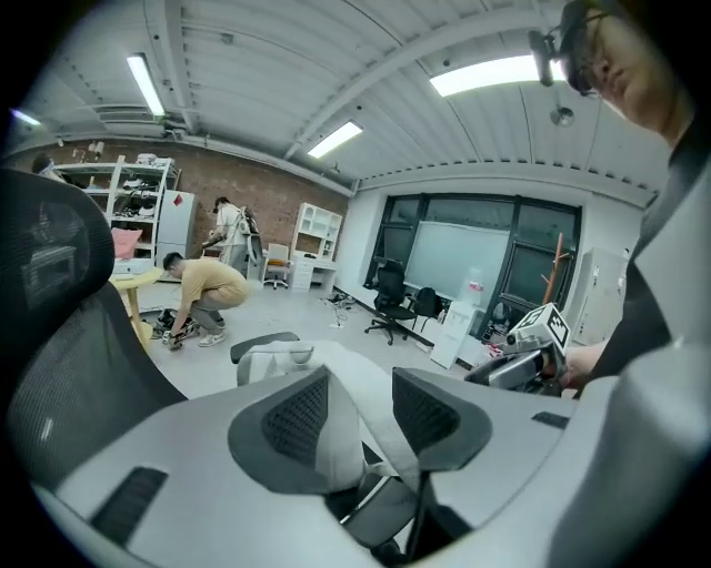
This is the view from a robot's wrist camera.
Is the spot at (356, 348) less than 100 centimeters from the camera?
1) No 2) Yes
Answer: 1)
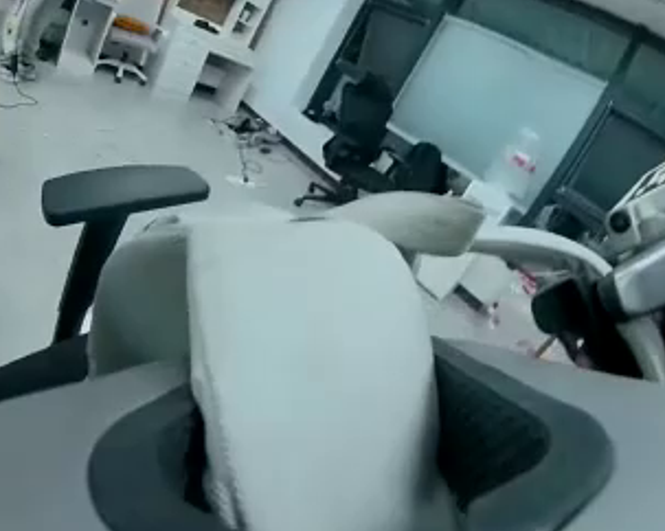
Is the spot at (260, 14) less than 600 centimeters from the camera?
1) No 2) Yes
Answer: 2)
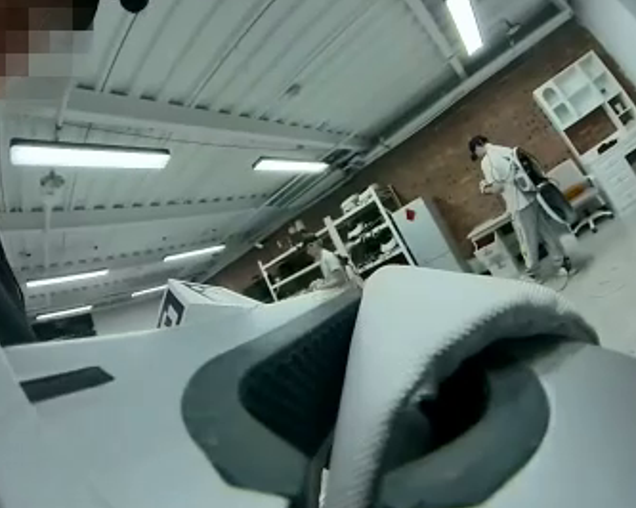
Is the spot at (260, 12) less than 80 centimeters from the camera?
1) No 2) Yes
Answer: 1)
